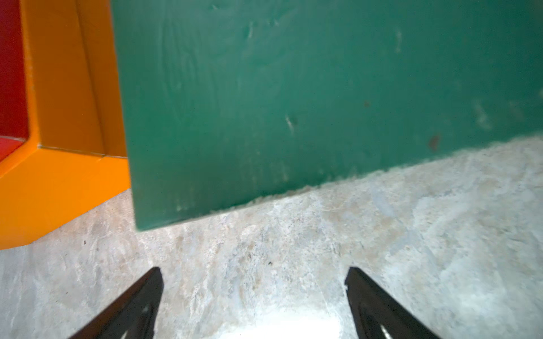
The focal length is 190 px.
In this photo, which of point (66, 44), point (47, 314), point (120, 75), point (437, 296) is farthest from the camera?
point (47, 314)

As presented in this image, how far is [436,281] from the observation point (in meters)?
0.141

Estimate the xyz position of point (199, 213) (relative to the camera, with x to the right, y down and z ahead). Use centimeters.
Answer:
(-2.5, 1.7, 7.8)

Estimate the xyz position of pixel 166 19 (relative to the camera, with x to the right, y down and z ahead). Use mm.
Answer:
(-45, -68, 92)

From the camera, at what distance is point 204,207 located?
0.077 meters

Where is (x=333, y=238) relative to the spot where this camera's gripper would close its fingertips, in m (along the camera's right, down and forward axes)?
(0.065, 0.006, 0.072)

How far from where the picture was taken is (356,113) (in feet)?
0.205

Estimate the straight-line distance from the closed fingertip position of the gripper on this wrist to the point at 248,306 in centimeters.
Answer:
12.0

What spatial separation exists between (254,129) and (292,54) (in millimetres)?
30

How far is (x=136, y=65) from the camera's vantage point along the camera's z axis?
9.6 centimetres

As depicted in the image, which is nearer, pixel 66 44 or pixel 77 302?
pixel 66 44

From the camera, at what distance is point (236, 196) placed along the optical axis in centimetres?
7.3

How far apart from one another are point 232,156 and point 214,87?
0.029m

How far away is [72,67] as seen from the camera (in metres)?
0.167

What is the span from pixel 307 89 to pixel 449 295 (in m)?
0.179

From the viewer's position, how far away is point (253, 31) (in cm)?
7.7

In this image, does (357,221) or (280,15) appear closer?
(280,15)

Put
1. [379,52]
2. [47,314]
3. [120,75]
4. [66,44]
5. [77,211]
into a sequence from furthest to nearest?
1. [47,314]
2. [77,211]
3. [66,44]
4. [120,75]
5. [379,52]

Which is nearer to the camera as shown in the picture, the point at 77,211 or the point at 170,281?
the point at 170,281

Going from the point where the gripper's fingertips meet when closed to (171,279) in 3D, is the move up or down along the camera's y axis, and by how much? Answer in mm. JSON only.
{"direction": "down", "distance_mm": 68}

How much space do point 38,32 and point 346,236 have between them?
0.295 metres

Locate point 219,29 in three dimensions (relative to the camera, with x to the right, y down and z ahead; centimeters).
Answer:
(-1.7, -5.6, 8.2)

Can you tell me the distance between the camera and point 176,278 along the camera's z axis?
22.0 cm

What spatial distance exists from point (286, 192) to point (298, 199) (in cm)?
11.7

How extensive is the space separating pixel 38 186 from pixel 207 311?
196mm

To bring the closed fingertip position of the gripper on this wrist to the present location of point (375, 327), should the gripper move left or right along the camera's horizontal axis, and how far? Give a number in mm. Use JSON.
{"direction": "right", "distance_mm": 49}

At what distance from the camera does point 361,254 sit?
15.8cm
